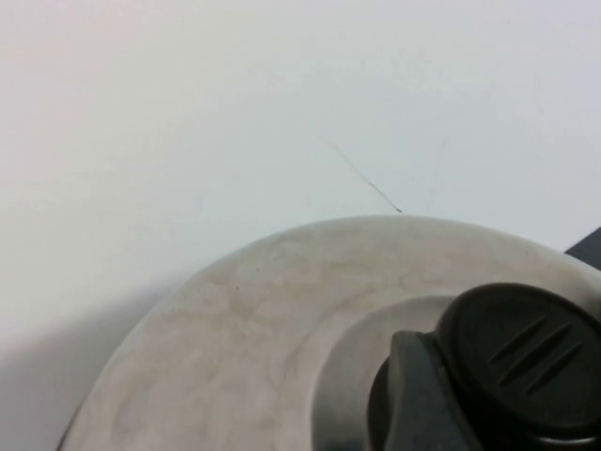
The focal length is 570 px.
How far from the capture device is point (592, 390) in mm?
100

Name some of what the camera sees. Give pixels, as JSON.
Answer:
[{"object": "black round knob", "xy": [513, 363]}]

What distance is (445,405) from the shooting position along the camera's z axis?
0.271 feet

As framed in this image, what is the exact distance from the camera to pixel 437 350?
0.10m

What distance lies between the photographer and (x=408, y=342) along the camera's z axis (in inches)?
4.11

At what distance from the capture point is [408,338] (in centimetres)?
10.6
